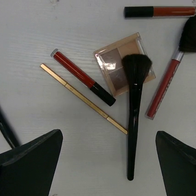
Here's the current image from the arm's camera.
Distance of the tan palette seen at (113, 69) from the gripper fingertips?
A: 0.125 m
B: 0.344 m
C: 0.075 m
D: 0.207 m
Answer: A
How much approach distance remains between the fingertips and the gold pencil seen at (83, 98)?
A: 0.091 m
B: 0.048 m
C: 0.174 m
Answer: A
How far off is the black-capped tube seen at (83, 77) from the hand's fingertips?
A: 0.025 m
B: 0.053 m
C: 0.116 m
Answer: C
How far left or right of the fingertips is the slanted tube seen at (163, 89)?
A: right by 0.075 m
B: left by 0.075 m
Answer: A
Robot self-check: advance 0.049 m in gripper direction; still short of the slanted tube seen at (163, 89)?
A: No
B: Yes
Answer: B
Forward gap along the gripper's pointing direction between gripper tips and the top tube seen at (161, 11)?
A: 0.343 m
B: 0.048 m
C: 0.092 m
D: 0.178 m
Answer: D
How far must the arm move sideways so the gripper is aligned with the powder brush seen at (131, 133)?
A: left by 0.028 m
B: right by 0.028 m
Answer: B
